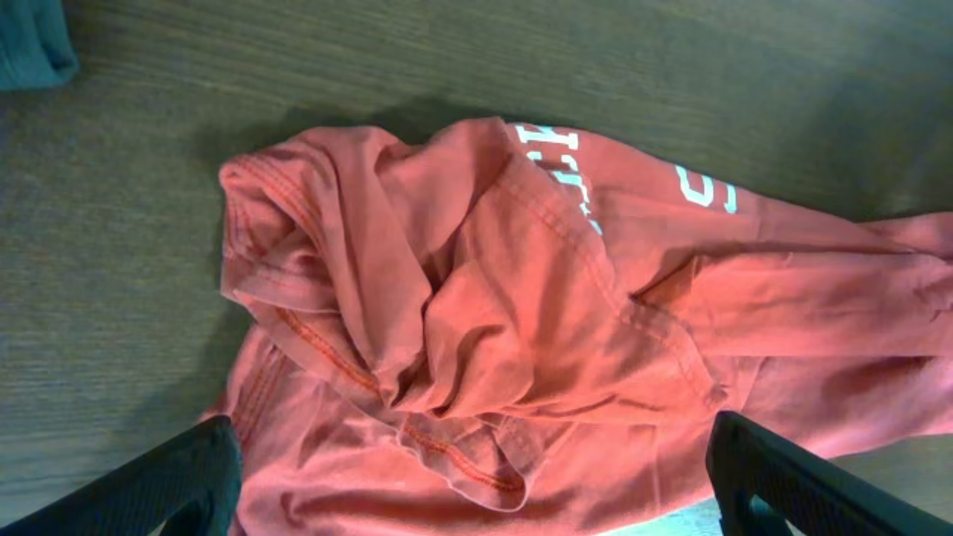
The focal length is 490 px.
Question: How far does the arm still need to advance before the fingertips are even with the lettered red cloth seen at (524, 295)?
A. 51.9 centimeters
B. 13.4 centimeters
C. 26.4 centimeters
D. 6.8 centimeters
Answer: B.

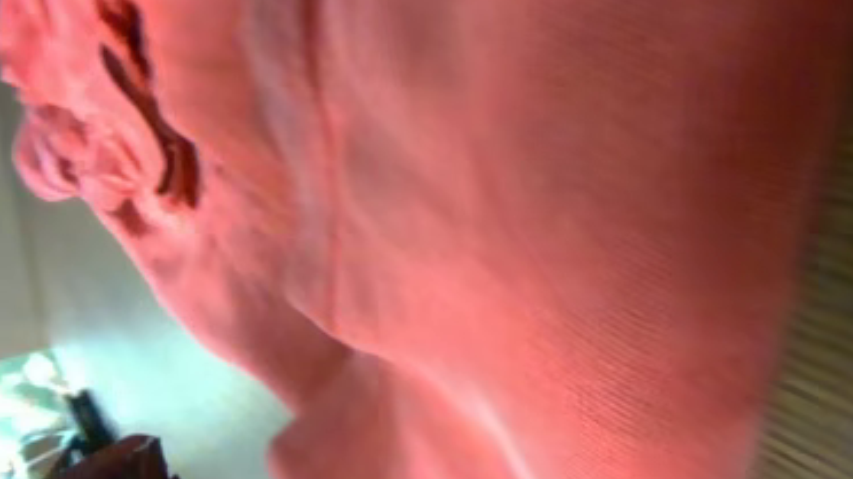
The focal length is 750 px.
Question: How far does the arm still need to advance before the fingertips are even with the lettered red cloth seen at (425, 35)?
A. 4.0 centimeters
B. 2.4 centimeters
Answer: A.

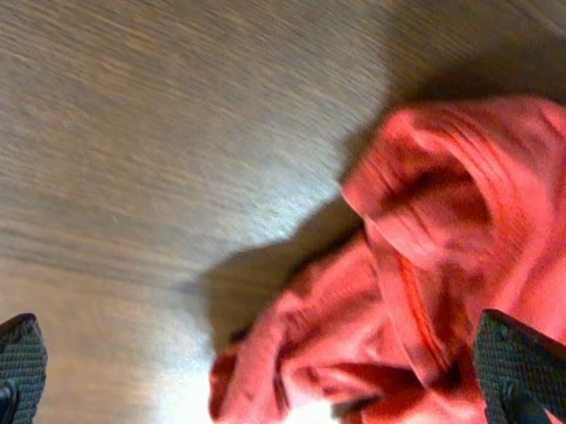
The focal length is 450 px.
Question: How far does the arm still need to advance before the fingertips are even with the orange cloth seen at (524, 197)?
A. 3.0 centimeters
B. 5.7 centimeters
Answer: B.

